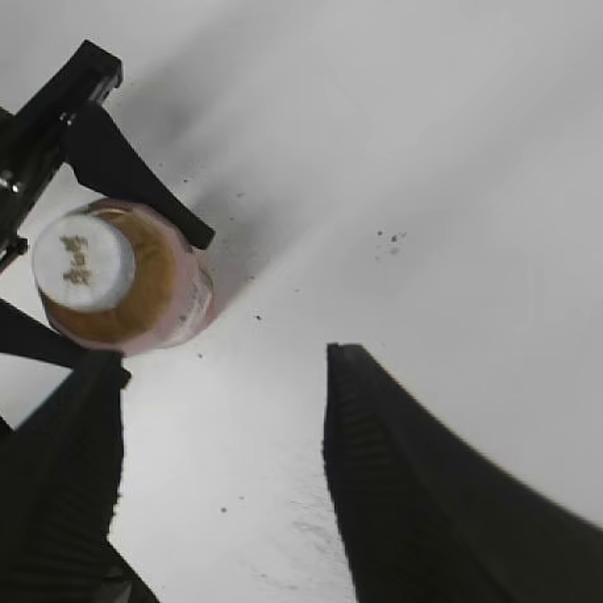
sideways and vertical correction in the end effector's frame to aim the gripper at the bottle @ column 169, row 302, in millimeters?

It's 18 millimeters to the left and 34 millimeters down in the gripper's frame.

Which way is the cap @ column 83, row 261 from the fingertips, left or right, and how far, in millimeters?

42 millimeters to the left.

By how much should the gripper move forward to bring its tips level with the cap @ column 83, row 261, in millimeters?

Around 81 millimeters to go.

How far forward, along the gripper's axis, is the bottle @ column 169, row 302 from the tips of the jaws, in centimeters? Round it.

It's 10 centimeters.

